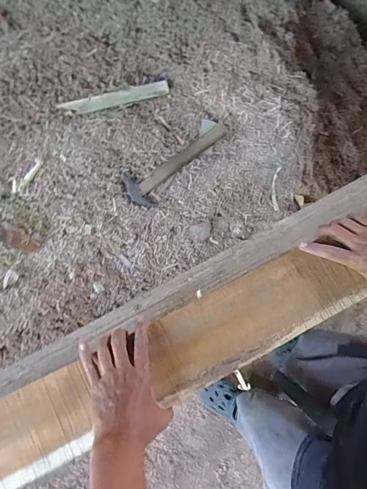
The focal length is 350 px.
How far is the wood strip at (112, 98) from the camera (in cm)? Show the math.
Edge pixels: (56, 108), (167, 83)
Physical size ≈ 25.3 cm
Size in the image = sqrt((167 - 56)^2 + (108 - 83)^2) = 114 px
Distance = focal length * physical size / size in the image = 350 * 25.3 / 114 = 77.7 cm
